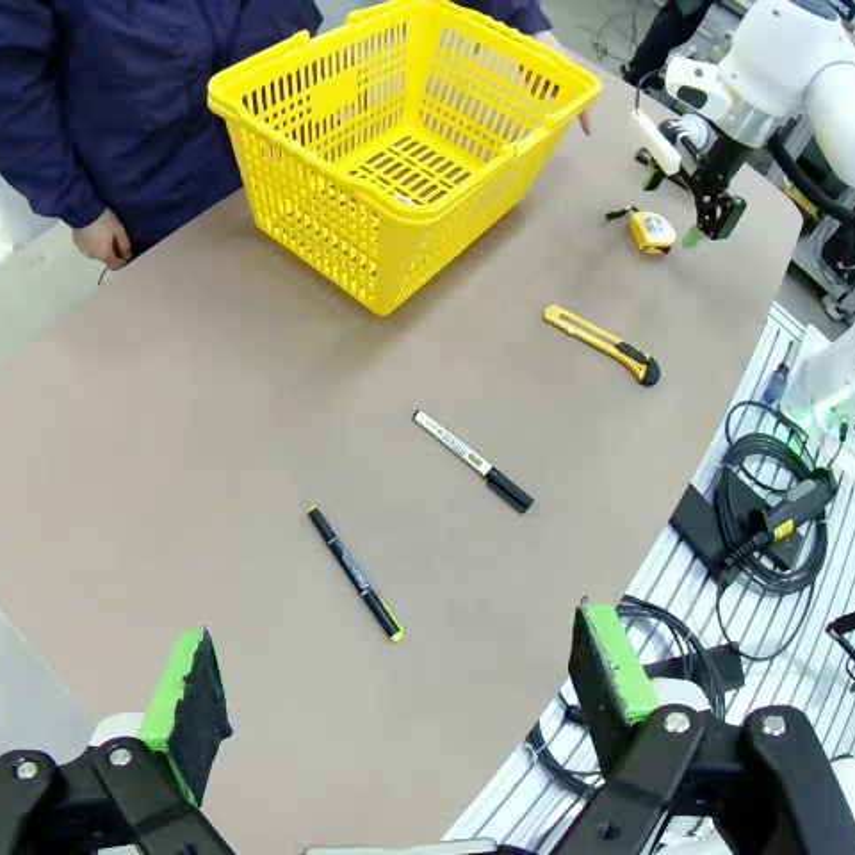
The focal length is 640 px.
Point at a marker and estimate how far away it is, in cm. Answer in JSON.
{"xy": [503, 485], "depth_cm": 57.3}
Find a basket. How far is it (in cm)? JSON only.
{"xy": [392, 132], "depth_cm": 77.2}
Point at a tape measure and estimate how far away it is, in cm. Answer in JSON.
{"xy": [652, 236], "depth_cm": 73.1}
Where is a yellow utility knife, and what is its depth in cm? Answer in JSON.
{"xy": [645, 369], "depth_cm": 64.4}
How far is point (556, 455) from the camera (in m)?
0.601
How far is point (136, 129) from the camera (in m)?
0.705
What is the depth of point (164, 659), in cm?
48.4
